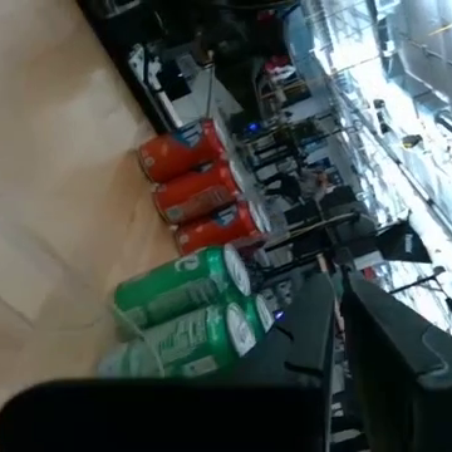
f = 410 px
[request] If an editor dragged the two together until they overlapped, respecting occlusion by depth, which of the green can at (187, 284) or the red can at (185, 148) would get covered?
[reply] the red can
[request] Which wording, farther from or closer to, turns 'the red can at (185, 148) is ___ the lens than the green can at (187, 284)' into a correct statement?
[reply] farther from
